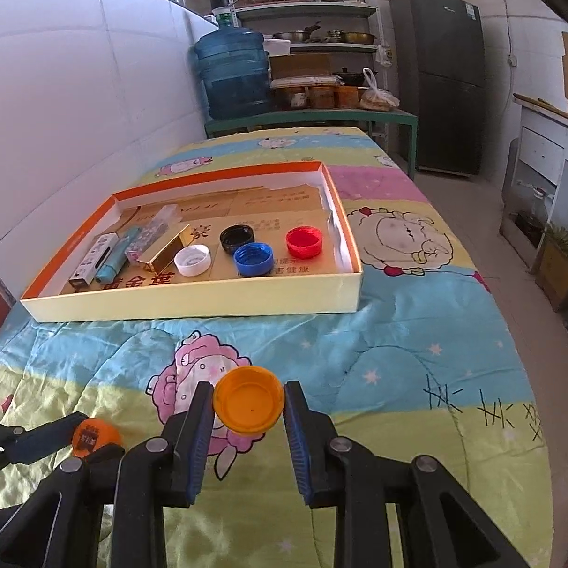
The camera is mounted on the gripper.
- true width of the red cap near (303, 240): 0.03 m
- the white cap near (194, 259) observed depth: 0.24 m
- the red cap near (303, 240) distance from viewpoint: 0.24 m
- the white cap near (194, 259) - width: 0.03 m
